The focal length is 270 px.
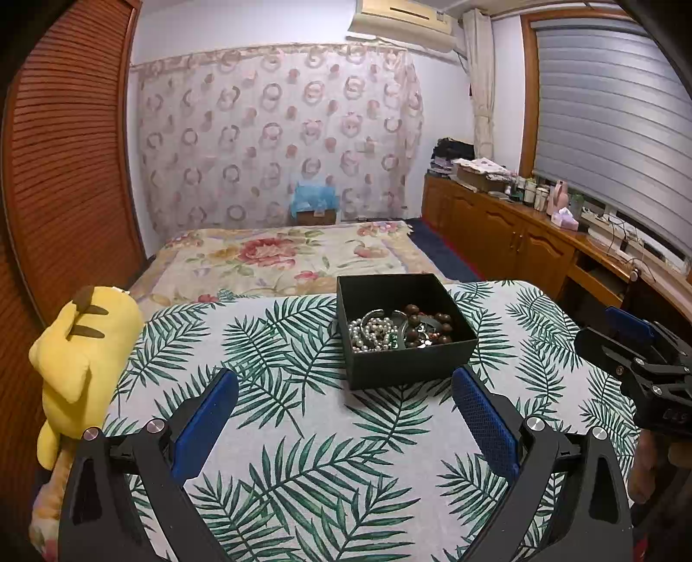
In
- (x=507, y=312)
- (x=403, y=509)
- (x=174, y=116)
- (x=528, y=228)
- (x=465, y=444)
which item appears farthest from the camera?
(x=174, y=116)

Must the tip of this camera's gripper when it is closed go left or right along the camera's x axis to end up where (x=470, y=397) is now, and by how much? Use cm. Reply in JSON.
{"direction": "right", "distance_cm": 4.9}

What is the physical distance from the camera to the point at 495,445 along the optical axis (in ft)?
0.22

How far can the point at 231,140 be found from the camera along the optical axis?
63.85 inches

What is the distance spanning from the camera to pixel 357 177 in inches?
79.92

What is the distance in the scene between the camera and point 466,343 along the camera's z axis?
0.23 meters

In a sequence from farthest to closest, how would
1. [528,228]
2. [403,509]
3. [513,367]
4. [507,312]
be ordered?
1. [528,228]
2. [507,312]
3. [513,367]
4. [403,509]

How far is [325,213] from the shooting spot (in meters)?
1.93

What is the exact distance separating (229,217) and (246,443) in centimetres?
207.4

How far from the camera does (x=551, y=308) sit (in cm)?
37.6

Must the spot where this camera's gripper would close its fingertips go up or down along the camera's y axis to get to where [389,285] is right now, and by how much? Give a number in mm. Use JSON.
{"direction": "up", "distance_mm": 46}

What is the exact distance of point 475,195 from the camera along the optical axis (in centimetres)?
158.7

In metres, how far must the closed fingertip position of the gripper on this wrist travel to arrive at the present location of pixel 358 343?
0.16

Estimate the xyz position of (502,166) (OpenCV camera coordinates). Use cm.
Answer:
(126.3, -103.4, 169.1)

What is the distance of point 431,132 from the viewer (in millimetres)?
1920

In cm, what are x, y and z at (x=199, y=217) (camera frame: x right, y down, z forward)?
(-118.1, -62.4, 185.6)

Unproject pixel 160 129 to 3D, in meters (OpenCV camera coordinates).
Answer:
(-1.423, -1.269, 1.366)

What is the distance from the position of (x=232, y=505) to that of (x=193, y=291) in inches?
33.92

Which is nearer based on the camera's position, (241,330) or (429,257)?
(241,330)

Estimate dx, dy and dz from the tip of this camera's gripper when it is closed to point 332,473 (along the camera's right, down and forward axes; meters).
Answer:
(-0.011, 0.110, 0.050)

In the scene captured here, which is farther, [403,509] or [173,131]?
[173,131]

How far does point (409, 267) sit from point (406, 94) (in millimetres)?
1665

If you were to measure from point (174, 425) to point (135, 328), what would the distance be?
63.7 cm

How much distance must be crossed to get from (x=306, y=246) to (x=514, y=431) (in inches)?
47.80

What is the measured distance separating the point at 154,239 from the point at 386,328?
7.619 ft

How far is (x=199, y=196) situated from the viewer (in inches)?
69.80

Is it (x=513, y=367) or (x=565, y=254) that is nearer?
(x=513, y=367)
